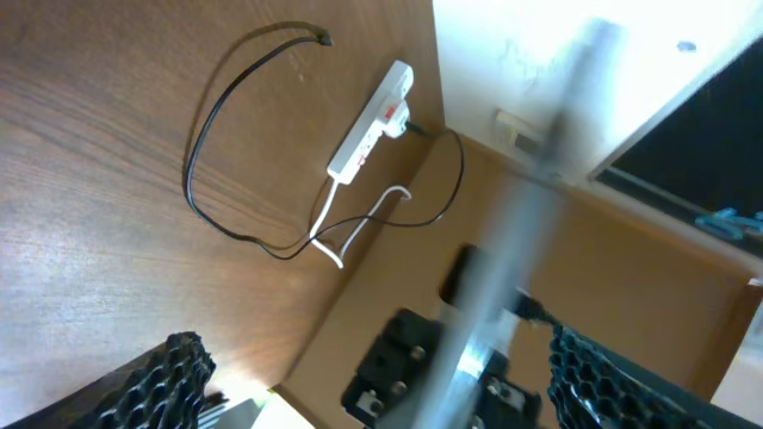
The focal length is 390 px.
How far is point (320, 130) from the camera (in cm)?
50.9
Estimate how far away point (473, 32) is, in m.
0.611
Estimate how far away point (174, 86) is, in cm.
29.6
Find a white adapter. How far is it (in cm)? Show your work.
Pixel: (383, 118)
Opposite edges: (343, 184), (413, 73)
Size in the image = √((413 - 343)² + (184 - 73)²) = 131 px
Real size ≈ 20.8 cm
Depth = focal length · real size / size in the image = 390 · 20.8 / 131 = 61.9 cm
